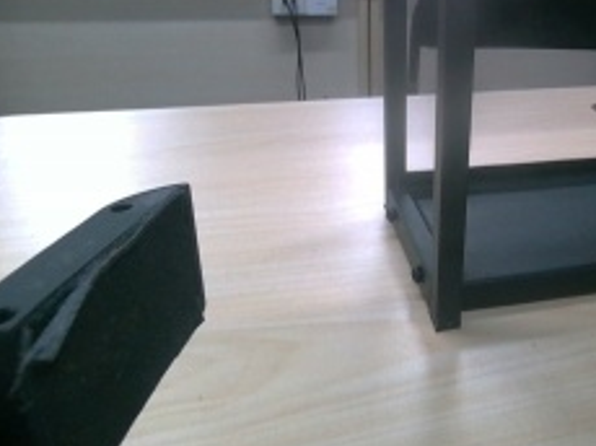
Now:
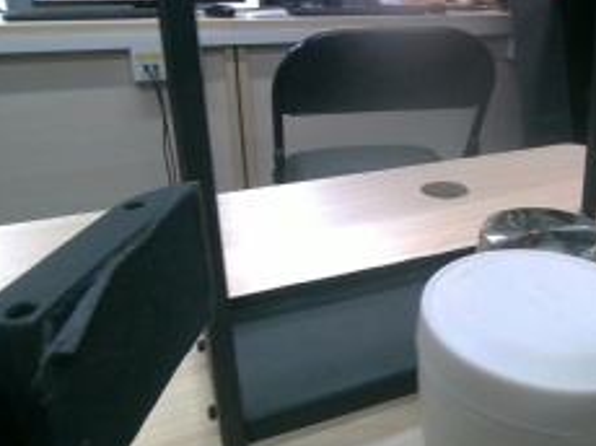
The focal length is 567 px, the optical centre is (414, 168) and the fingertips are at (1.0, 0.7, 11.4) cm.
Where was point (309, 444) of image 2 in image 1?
[527, 321]
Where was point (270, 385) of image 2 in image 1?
[473, 256]
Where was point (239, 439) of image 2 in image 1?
[454, 303]
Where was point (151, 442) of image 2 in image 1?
[349, 297]
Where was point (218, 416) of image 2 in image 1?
[433, 277]
